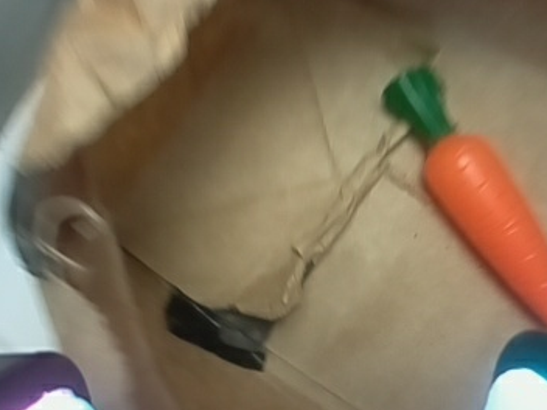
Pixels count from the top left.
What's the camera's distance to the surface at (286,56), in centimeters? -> 23.5
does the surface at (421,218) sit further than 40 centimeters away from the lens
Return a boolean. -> False
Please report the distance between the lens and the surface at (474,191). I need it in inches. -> 7.8
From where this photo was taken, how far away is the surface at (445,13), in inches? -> 8.7
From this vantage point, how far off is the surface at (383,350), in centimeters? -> 21.4
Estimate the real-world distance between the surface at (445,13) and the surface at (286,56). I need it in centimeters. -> 7.2
